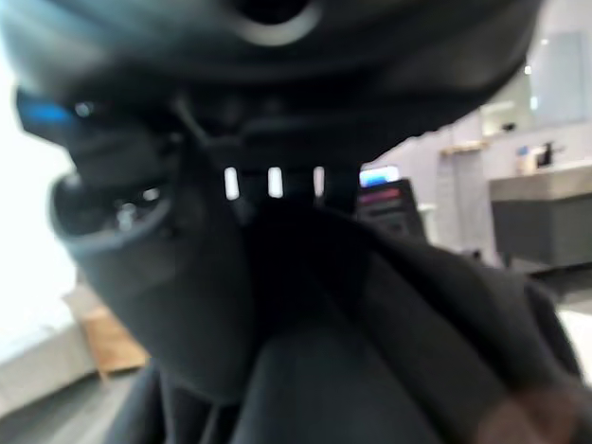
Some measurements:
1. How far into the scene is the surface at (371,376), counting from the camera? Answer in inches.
2.5 in
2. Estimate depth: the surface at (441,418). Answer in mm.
68 mm
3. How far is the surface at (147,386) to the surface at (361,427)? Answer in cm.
7.5 cm
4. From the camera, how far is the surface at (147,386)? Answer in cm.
9.7 cm
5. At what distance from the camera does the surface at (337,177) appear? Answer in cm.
14.6 cm
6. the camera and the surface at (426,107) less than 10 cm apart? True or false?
true
